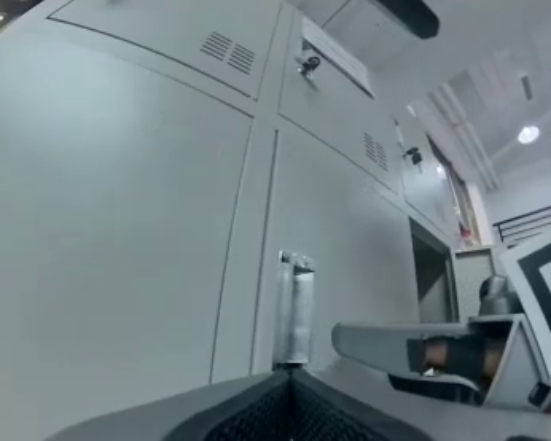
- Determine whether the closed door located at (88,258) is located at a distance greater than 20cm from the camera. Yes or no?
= No.
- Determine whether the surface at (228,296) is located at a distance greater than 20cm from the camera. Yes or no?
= No.
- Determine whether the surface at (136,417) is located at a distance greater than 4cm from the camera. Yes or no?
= Yes.
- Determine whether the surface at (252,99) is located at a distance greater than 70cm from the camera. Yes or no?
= No.
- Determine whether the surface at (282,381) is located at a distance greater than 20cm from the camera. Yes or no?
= No.
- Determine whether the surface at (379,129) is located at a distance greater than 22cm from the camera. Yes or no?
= Yes.
